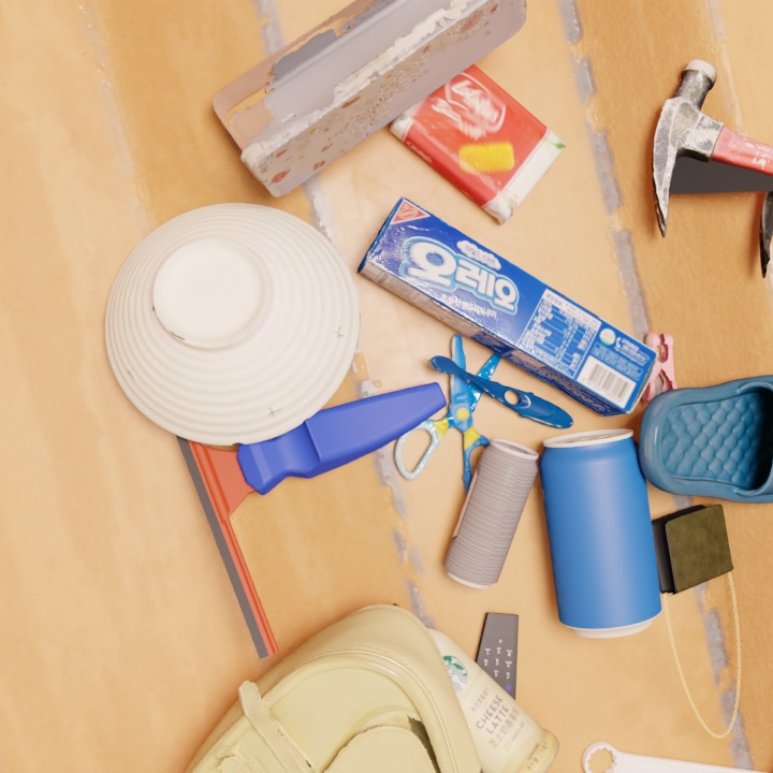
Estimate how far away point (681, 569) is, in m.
0.77
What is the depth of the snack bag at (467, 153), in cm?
73.8
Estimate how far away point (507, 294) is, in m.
0.70
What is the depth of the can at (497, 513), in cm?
73.5
